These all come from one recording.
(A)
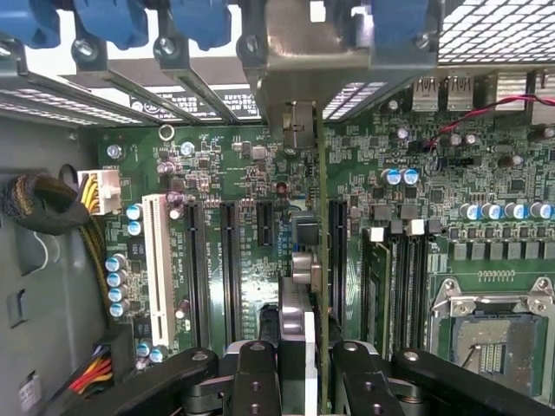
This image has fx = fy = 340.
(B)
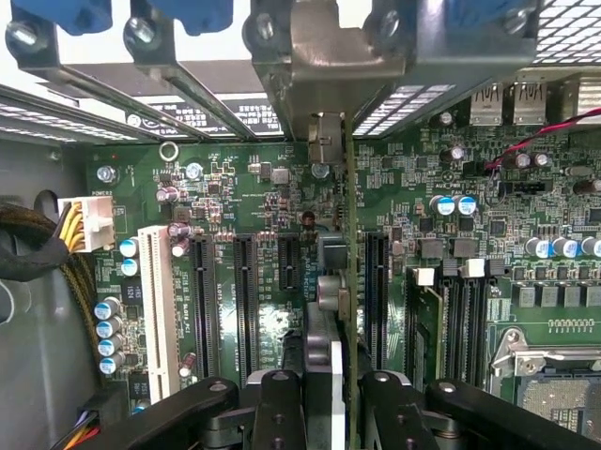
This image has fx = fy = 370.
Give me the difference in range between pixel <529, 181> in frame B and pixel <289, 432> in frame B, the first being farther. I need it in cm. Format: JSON {"estimate_cm": 8.7}
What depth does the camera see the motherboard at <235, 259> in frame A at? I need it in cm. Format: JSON {"estimate_cm": 20.0}
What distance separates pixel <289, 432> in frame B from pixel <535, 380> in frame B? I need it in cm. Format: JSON {"estimate_cm": 15.9}
